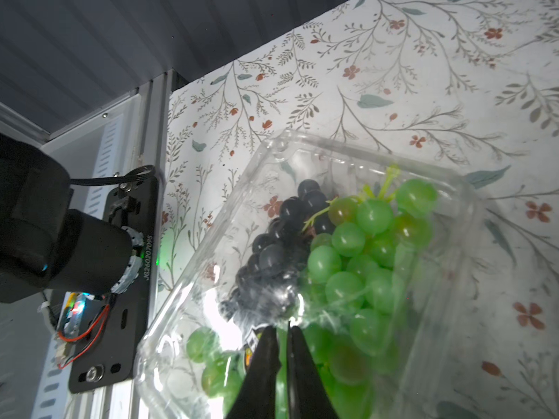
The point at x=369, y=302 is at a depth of 10.7 centimetres.
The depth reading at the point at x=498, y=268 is 14.1 centimetres.
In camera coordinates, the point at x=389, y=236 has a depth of 11.6 centimetres.
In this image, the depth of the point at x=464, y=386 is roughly 12.7 centimetres.
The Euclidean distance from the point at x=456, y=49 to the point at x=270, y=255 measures 24.9 centimetres.
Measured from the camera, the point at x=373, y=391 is 10.5 centimetres away.
